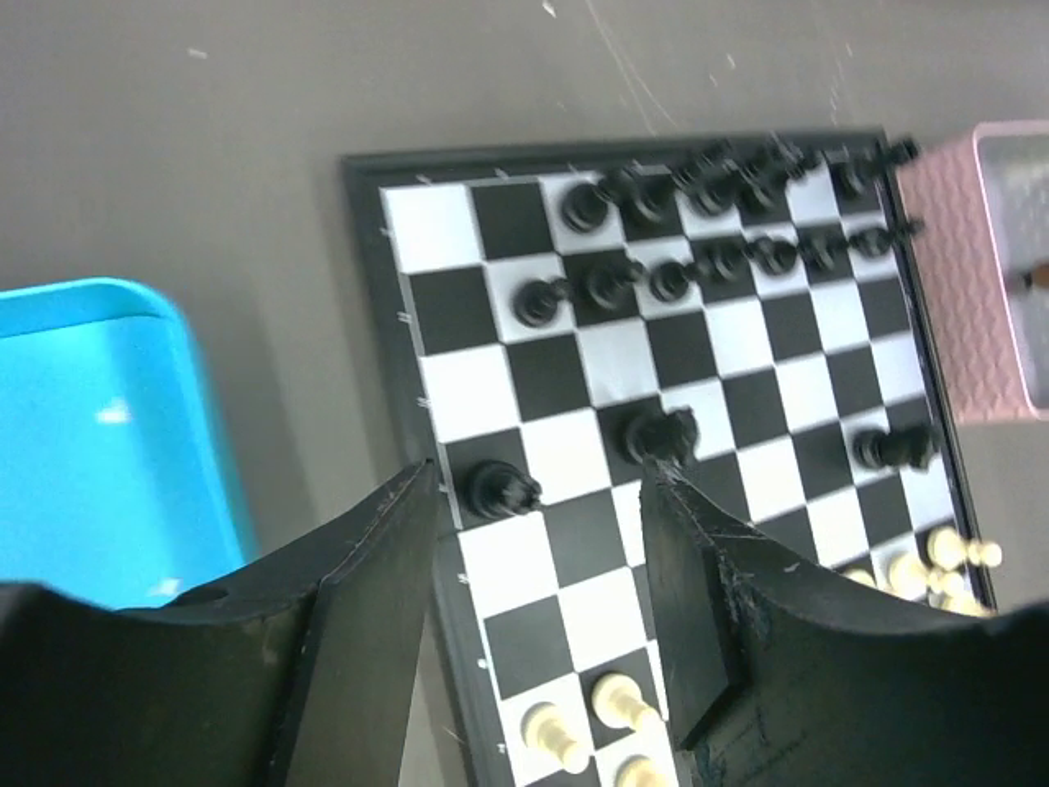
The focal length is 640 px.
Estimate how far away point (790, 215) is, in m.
0.34
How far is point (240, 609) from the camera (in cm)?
6.7
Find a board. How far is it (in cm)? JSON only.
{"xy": [795, 361], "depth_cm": 33.2}
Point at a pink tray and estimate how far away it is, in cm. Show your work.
Position in the image: (977, 189)
Edge pixels: (973, 130), (973, 420)
Span in pixels = 420 - 130 = 290 px
Real span ≈ 16.9 cm
Distance from the camera = focal length × real span / span in pixels = 640 × 16.9 / 290 = 37.3 cm
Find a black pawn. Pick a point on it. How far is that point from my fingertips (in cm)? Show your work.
Where the fingertips would meet: pixel (537, 477), depth ≈ 14.9 cm
Black pawn: pixel (500, 492), depth ≈ 25.1 cm
Ahead = object depth - fingertip depth = 25.1 - 14.9 = 10.2 cm
Right of the fingertips ≈ -1.4 cm
Down from the fingertips ≈ 1.9 cm
Straight-line distance = √(ahead² + right² + down²) = √(10.2² + (-1.4)² + 1.9²) = 10.5 cm
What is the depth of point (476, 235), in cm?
27.4
